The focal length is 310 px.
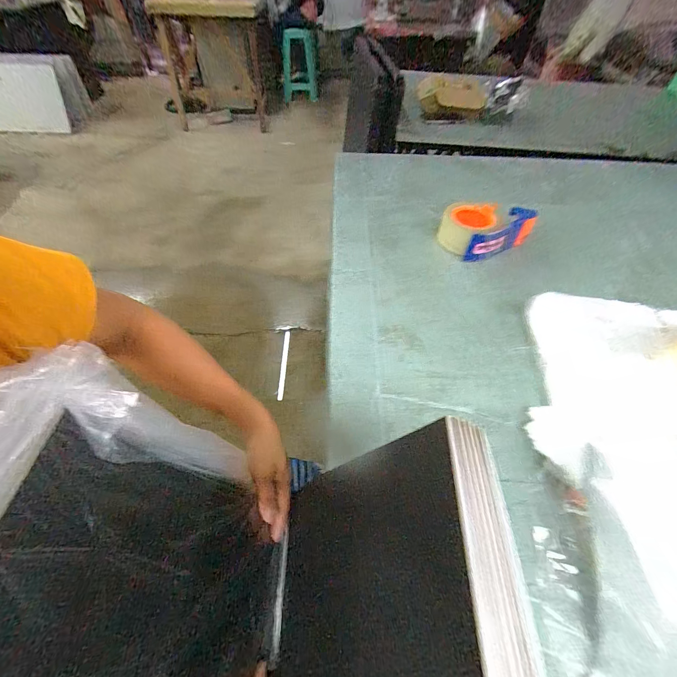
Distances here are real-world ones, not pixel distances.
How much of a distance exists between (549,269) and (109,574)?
0.693 metres

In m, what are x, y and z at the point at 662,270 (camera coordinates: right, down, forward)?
(0.585, -0.122, 0.553)

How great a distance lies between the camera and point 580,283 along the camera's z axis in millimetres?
540

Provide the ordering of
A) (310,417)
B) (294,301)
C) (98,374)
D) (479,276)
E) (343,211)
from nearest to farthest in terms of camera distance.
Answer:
(98,374) → (479,276) → (343,211) → (310,417) → (294,301)

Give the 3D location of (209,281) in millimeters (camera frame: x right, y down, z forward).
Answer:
(-795, -349, 1884)

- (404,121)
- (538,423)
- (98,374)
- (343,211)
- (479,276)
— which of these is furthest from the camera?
(404,121)

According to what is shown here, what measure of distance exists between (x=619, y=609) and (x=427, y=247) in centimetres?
51.3

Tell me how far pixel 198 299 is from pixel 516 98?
76.34 inches

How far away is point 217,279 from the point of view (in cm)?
189.9

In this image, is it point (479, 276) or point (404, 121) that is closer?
point (479, 276)

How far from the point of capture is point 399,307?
1.579 ft

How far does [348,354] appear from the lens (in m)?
0.426

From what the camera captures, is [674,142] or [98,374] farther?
[674,142]

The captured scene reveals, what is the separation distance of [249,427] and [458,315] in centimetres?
34.2

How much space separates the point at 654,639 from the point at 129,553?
0.366m

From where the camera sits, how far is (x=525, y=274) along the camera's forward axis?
544mm

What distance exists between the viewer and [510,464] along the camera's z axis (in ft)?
1.121

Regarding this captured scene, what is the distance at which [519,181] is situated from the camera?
2.565ft

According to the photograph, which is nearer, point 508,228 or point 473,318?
point 473,318

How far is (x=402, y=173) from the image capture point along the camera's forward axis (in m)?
0.782

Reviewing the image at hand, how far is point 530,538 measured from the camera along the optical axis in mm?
294

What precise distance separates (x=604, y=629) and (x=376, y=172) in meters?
0.857

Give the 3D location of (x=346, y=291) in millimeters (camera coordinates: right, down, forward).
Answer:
(13, -77, 503)
